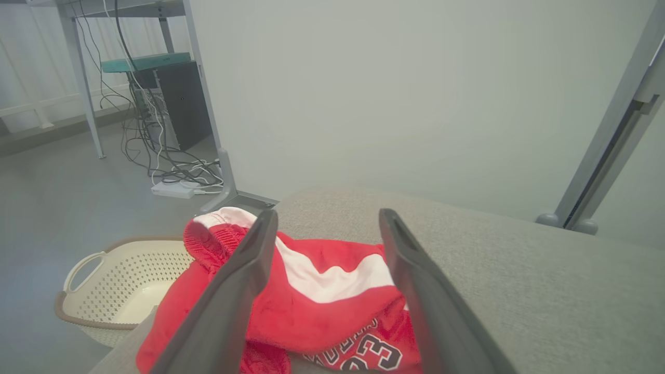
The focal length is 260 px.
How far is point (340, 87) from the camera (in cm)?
61.3
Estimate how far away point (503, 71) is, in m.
0.466
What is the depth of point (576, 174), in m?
0.497
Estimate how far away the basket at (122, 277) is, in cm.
54.0
